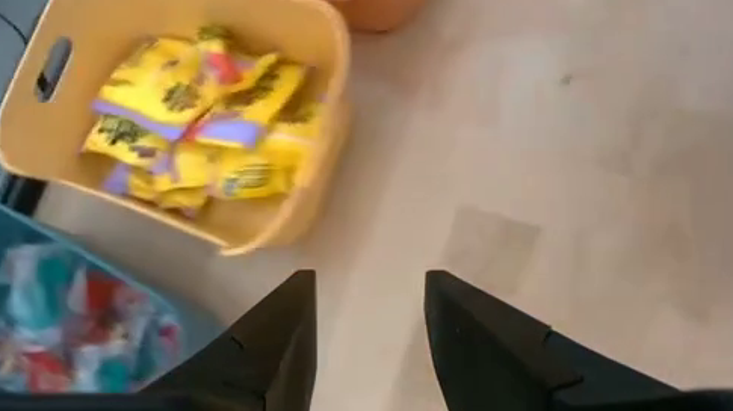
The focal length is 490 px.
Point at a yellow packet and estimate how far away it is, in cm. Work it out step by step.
Pixel: (118, 138)
Edges: (121, 162), (134, 122)
Apparent span = √((134 - 121)² + (162 - 122)²) = 42 px
Actual span ≈ 2.9 cm
Depth = focal length × actual span / apparent span = 490 × 2.9 / 42 = 33.8 cm
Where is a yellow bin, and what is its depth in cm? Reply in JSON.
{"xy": [121, 2], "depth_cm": 32.2}
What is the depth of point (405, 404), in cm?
28.2
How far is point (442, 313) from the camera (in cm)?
9.7
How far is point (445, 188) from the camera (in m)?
0.304
